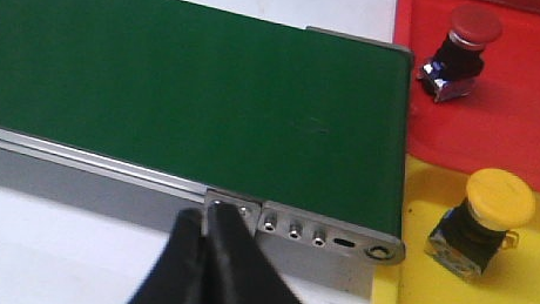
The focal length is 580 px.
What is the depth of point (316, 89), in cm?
38.5
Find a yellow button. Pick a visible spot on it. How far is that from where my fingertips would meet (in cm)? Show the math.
Where the fingertips would meet: at (218, 253), depth ≈ 11.7 cm
Yellow button: at (504, 204), depth ≈ 32.7 cm
Forward = object depth - fingertip depth = 32.7 - 11.7 = 21.0 cm
Right of the fingertips ≈ 16.5 cm
Down from the fingertips ≈ 3.0 cm
Straight-line distance = sqrt(forward^2 + right^2 + down^2) = sqrt(21.0^2 + 16.5^2 + 3.0^2) = 26.9 cm
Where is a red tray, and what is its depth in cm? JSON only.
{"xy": [519, 125], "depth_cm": 46.8}
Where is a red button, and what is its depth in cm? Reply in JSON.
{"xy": [474, 25], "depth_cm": 42.7}
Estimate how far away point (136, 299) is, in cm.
8.0
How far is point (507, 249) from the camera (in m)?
0.39
